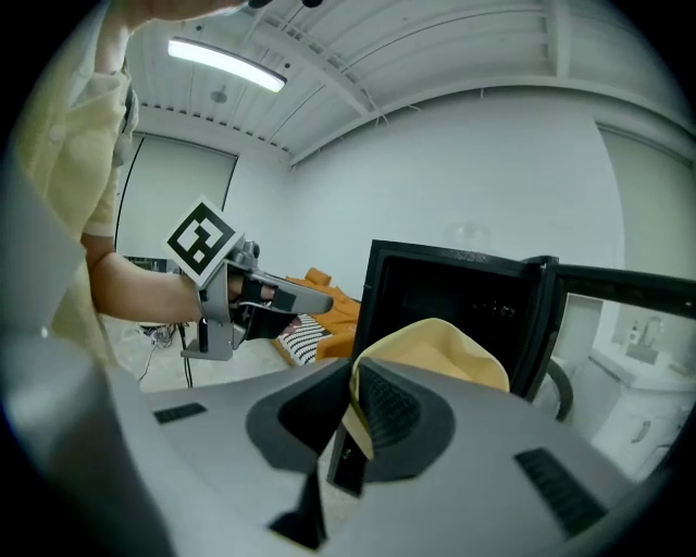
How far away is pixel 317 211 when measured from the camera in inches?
79.42

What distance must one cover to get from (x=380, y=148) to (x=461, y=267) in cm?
175.5

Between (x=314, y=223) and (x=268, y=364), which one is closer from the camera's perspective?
(x=268, y=364)

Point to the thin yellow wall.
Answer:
(435, 349)

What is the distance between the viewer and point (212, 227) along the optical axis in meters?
0.123

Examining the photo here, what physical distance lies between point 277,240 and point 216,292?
2.862 meters

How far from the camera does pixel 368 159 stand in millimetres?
1529

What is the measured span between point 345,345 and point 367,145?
2010mm

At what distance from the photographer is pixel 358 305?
1.369 m

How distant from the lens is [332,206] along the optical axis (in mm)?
1836

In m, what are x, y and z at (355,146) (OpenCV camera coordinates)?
(0.028, -1.585, 1.680)

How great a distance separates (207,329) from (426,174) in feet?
4.974

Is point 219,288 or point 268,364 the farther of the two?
point 268,364

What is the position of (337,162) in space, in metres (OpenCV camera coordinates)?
(-0.194, -1.465, 1.848)

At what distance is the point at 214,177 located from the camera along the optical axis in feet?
6.390

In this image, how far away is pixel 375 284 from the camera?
0.361 meters

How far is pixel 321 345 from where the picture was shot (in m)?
0.863

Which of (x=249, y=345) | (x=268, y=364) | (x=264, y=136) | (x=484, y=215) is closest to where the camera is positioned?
(x=484, y=215)
